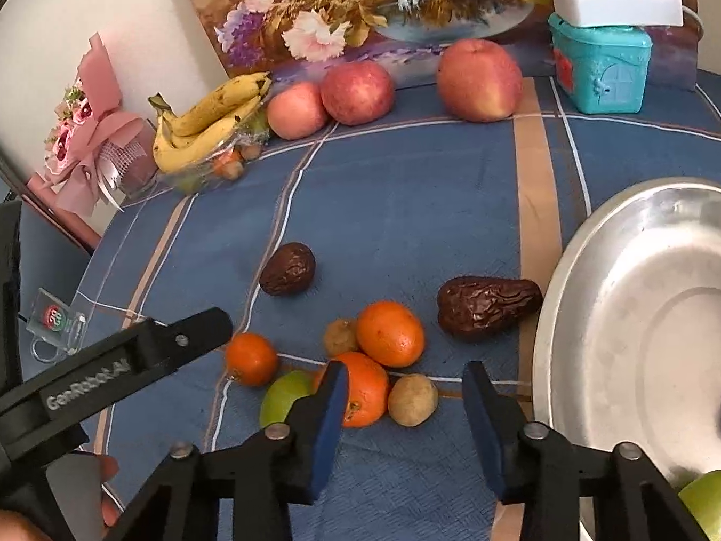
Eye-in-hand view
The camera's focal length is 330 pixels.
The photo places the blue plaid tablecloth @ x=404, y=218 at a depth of 22.3 cm.
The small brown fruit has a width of 2.5 cm.
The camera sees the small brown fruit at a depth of 14.8 cm.
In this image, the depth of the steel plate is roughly 15.0 cm.
